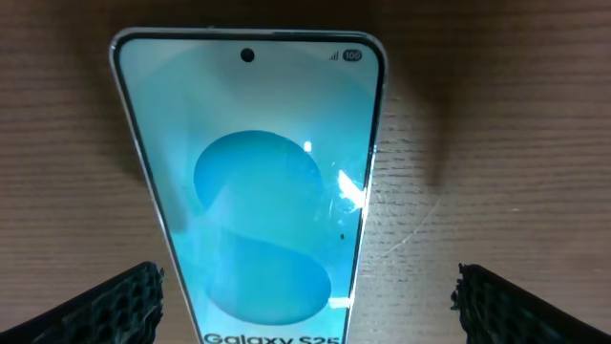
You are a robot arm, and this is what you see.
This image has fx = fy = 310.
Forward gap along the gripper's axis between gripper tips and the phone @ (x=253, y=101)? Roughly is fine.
about 1 cm
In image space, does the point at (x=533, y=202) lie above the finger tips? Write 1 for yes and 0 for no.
1
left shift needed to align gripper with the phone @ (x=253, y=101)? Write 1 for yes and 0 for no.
1
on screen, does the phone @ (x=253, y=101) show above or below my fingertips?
above
